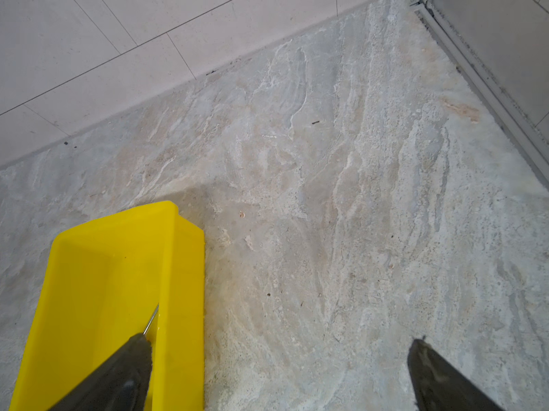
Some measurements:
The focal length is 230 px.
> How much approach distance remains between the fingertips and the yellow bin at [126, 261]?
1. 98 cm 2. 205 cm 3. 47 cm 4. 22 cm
4
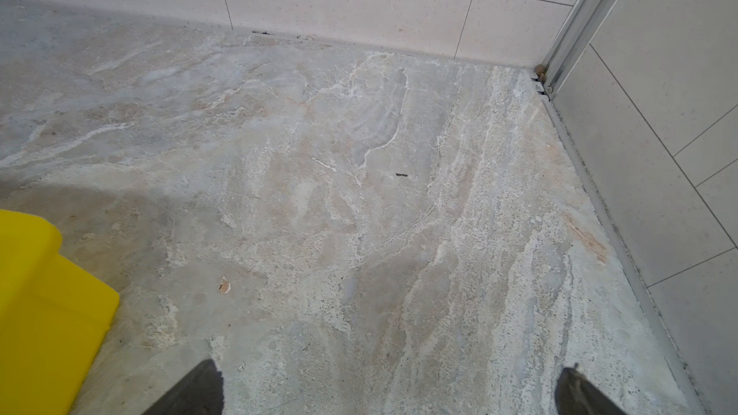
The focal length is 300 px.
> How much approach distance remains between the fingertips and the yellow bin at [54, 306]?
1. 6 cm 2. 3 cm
1
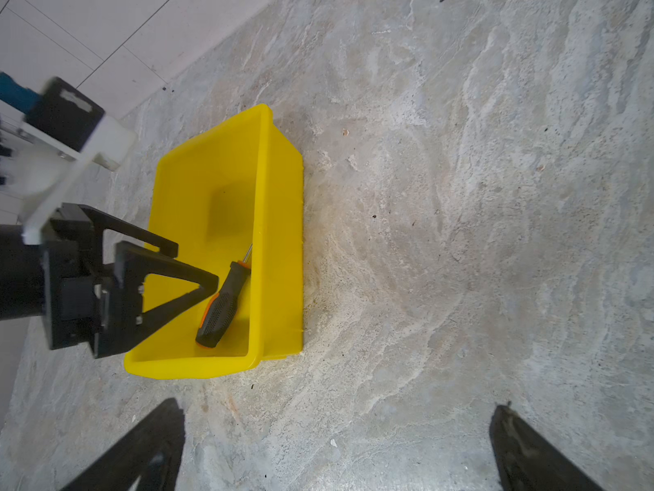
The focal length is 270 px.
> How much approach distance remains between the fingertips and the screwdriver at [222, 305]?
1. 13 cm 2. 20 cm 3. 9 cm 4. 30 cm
2
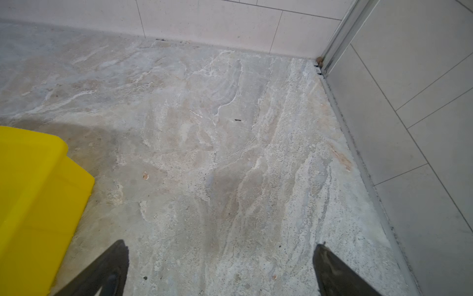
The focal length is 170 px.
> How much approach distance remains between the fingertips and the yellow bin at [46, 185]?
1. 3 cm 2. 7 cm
2
